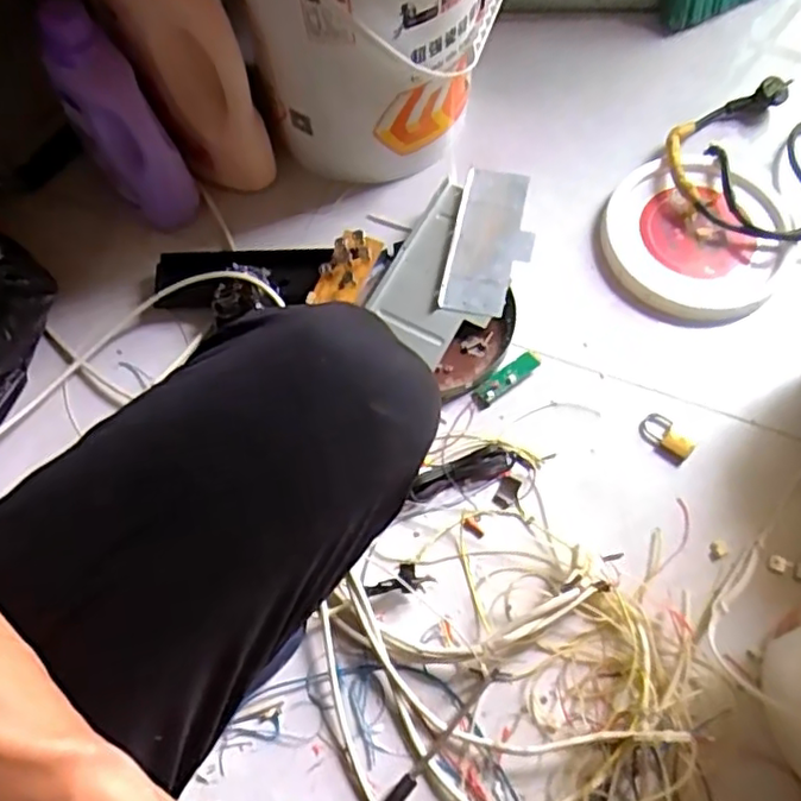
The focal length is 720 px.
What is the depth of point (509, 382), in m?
0.811
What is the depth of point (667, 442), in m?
0.782
